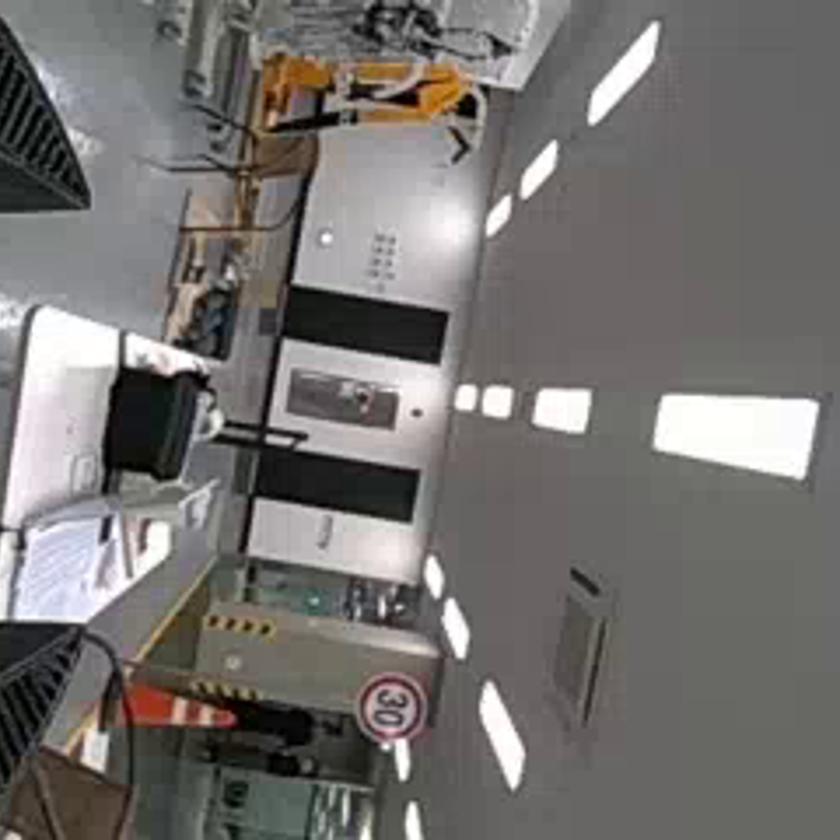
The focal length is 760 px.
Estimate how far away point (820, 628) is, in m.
2.316
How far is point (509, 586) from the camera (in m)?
5.717
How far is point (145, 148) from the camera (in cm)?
368.4
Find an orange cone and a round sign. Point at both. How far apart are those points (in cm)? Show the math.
Orange cone: pixel (162, 708), depth ≈ 476.5 cm
Round sign: pixel (393, 701), depth ≈ 514.9 cm
Offset across the image ≈ 147.6 cm
Depth offset = 514.9 - 476.5 = 38.4 cm
Distance = √(offset across the image² + depth offset²) = √(147.6² + 38.4²) = 152.5 cm
